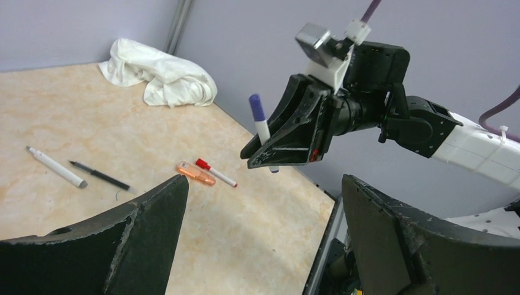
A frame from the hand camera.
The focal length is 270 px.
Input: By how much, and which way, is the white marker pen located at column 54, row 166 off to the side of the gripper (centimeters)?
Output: left by 33.5
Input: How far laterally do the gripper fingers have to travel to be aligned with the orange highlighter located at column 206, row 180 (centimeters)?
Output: left by 12.1
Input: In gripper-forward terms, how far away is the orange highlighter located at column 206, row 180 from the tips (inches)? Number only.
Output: 8.8
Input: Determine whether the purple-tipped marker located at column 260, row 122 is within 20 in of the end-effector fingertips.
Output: Yes
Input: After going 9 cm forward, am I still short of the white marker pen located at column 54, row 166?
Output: Yes
